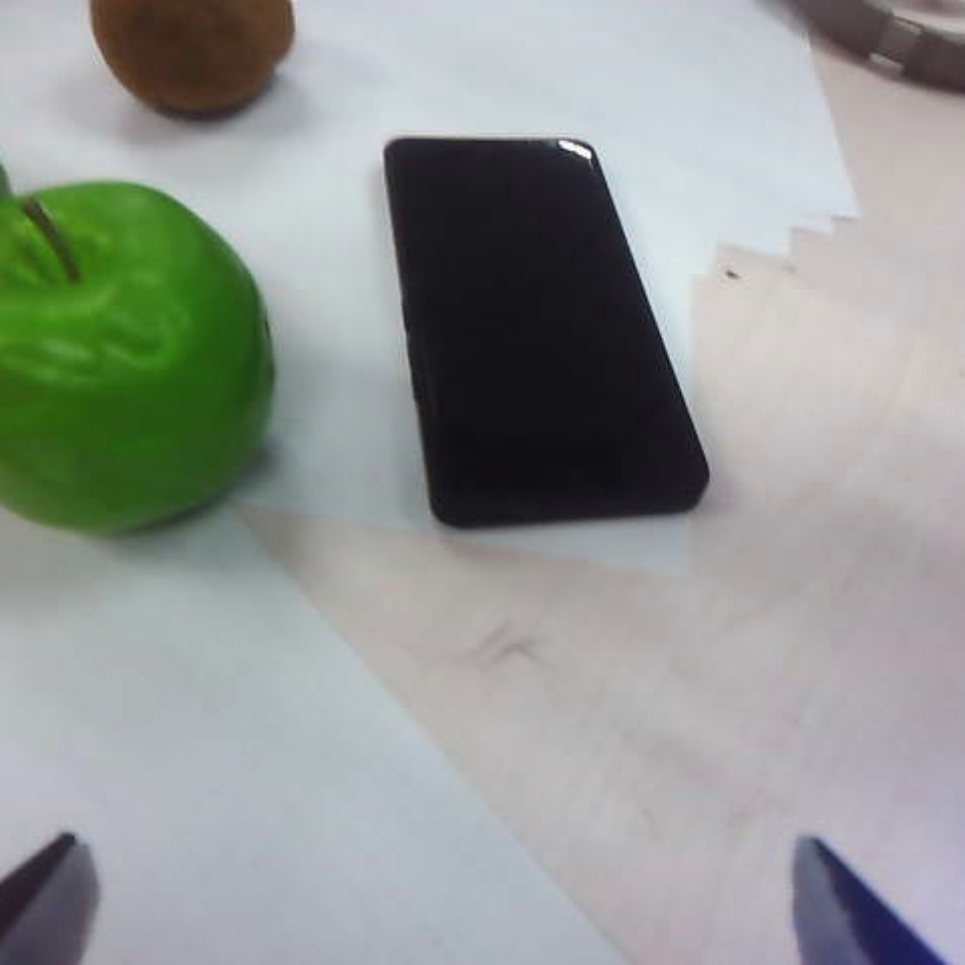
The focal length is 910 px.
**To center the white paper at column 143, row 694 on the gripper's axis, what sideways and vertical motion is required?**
79 mm to the left and 65 mm down

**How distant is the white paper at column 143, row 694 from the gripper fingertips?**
~140 mm

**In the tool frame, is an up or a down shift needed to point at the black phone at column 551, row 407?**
down

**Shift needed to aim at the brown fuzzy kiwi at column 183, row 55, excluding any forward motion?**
110 mm to the left and 56 mm up

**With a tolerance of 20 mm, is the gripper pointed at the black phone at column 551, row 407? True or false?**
false

